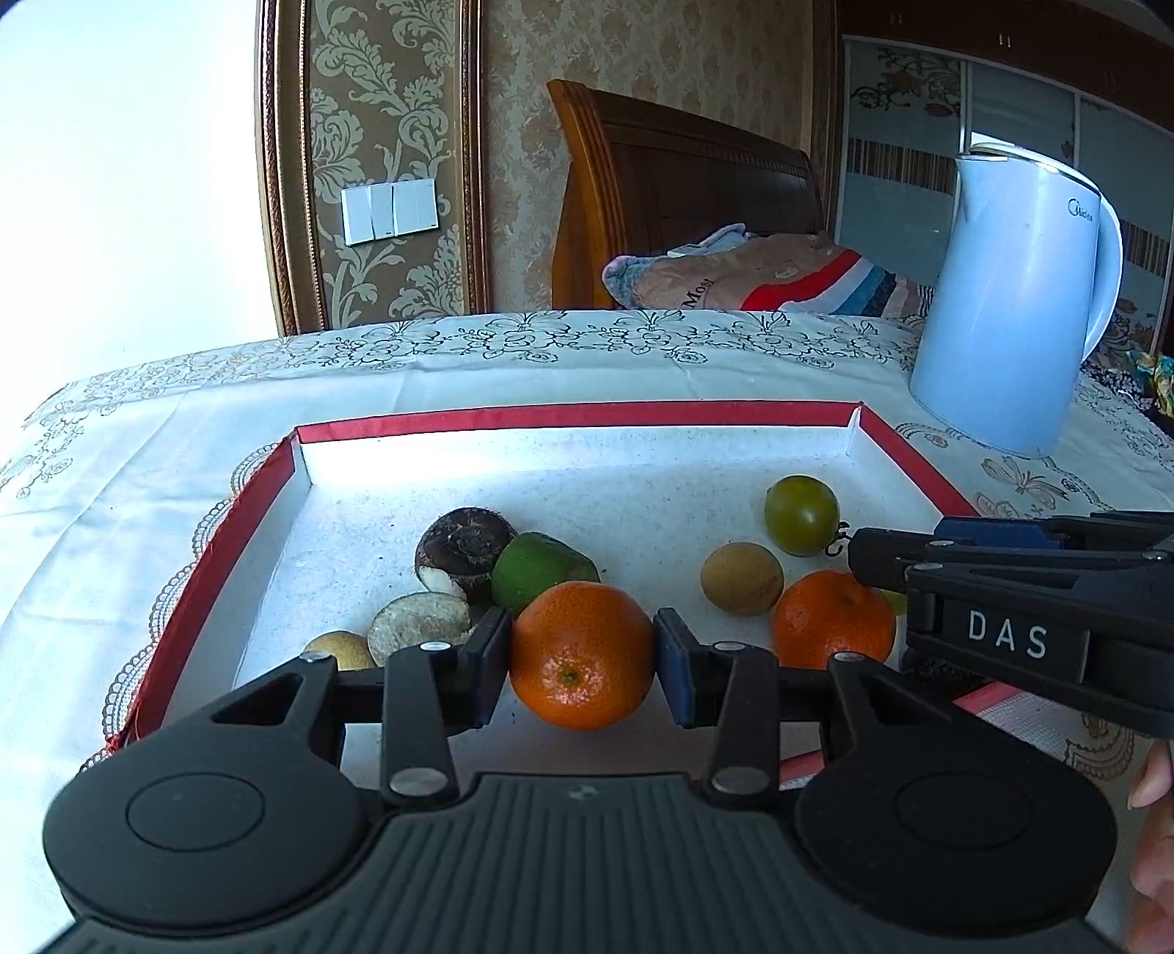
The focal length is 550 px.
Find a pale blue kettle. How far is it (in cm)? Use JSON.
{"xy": [1021, 309], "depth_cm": 29.0}
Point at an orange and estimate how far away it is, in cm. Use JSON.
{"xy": [582, 654], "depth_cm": 12.8}
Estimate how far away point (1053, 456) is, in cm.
32.8
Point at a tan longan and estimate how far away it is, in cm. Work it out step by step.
Location: (742, 578)
Opposite edges: (742, 542), (742, 616)
Apparent span = 616 - 542 = 74 px
Actual span: about 2.8 cm
Distance = focal length * actual span / apparent span = 550 * 2.8 / 74 = 20.8 cm
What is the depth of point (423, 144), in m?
0.744
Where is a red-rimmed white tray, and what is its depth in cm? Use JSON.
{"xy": [573, 415], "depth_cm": 27.4}
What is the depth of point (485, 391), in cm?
36.7
